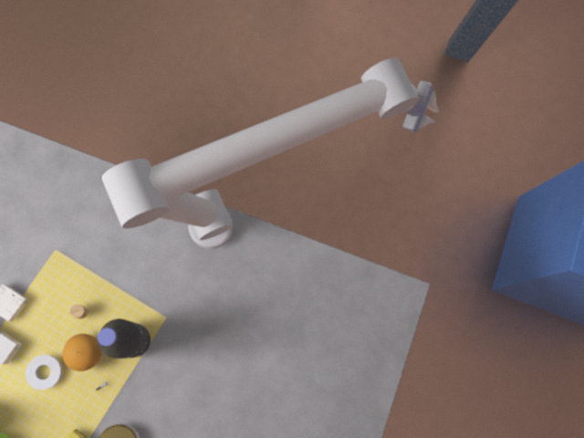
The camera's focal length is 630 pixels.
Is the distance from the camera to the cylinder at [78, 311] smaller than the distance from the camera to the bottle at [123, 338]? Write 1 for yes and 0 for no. 0
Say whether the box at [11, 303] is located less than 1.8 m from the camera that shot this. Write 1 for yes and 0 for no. 1
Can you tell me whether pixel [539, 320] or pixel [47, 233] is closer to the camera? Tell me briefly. Going with pixel [47, 233].
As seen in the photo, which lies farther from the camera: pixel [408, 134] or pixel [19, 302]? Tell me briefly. Pixel [408, 134], by depth.
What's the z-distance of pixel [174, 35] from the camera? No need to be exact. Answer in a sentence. It's about 2.3 m away.
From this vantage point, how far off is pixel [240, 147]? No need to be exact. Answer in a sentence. Its depth is about 1.0 m.
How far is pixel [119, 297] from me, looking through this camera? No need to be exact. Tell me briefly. About 1.4 m from the camera.
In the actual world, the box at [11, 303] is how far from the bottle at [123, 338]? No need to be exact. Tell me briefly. Best guess: 0.4 m.
